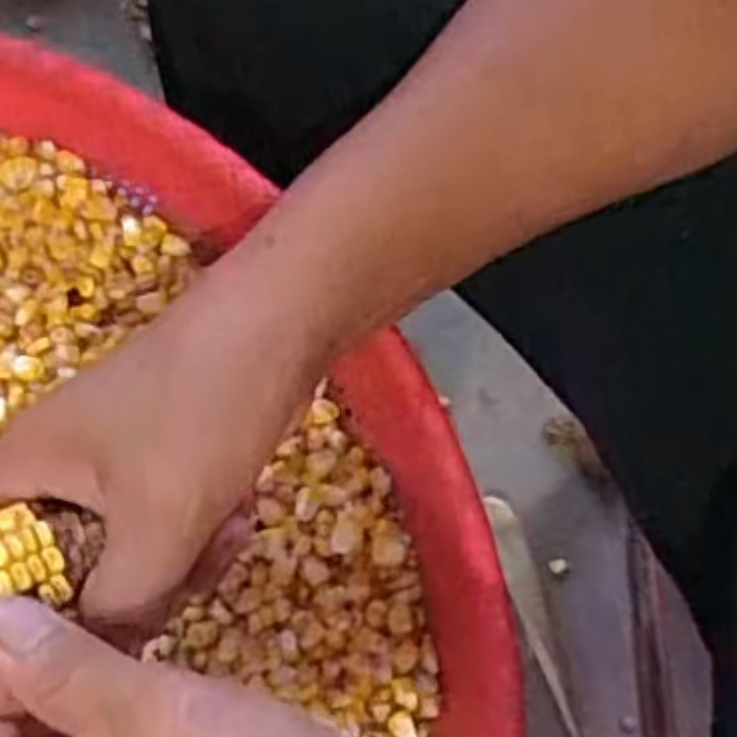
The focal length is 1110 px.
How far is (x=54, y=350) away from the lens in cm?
39.9

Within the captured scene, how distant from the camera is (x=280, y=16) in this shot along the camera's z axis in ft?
1.379

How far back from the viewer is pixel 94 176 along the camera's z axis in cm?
40.6

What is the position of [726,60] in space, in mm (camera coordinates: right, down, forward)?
(104, -90, 329)

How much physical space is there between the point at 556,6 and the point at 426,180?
0.062 meters

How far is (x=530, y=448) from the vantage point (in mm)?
820

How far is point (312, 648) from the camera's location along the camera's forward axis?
1.284ft

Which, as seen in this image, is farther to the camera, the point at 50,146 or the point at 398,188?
the point at 50,146

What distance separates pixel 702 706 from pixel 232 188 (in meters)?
0.518

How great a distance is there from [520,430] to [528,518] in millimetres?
62

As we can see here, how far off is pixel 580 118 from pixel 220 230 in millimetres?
139

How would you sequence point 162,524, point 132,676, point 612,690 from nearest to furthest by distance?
point 132,676
point 162,524
point 612,690

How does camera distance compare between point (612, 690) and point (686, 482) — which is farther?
point (612, 690)

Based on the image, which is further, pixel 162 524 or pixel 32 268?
pixel 32 268

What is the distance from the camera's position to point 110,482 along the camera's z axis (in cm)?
30.4

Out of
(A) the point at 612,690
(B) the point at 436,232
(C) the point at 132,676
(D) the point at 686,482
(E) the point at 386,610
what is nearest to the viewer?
(C) the point at 132,676

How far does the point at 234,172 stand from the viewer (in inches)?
14.82

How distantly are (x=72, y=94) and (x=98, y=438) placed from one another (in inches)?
5.39

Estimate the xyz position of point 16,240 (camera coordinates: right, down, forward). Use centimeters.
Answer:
(-13.1, -4.8, 40.5)

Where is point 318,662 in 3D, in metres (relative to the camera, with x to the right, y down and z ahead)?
(-0.018, 0.100, 0.391)

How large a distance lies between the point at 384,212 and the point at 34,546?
5.34 inches

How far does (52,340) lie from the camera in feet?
1.312

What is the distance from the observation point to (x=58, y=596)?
0.300 metres
